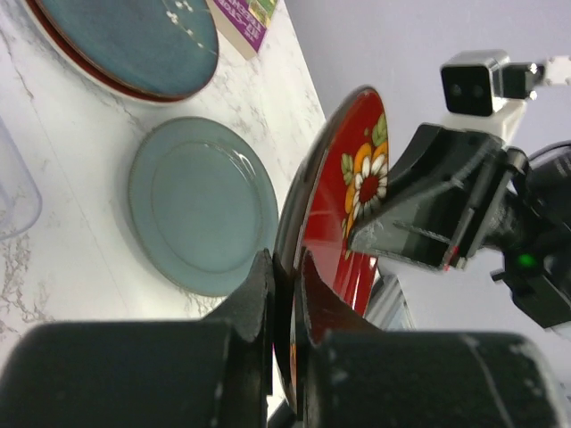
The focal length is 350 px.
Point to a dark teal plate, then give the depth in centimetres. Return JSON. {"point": [133, 40], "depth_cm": 37.8}
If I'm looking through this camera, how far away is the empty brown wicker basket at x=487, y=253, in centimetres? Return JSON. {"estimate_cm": null}
